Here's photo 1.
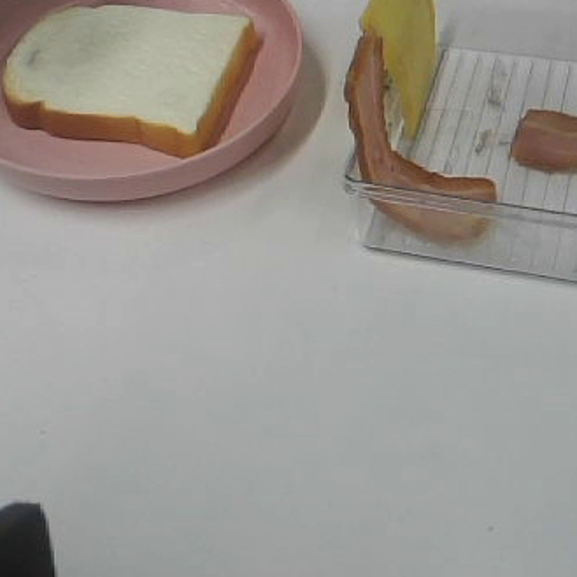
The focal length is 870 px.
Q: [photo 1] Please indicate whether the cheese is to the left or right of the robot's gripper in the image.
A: right
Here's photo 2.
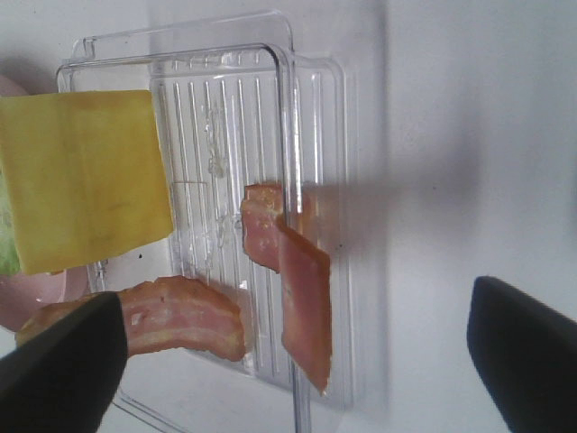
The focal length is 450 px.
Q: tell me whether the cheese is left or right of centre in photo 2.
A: left
